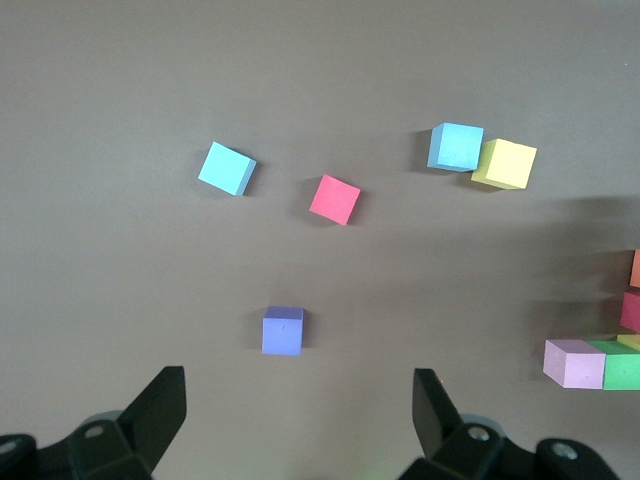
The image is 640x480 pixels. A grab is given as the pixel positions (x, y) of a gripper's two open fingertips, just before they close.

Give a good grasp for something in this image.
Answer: [[311, 189], [357, 209]]

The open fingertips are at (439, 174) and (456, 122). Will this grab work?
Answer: Yes

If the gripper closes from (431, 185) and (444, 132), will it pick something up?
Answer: No

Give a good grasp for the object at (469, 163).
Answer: [[433, 171], [469, 124]]

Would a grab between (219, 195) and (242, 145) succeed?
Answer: Yes

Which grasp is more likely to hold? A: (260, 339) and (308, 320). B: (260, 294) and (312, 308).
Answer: A

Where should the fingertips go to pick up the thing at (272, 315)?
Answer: [[259, 328], [308, 330]]

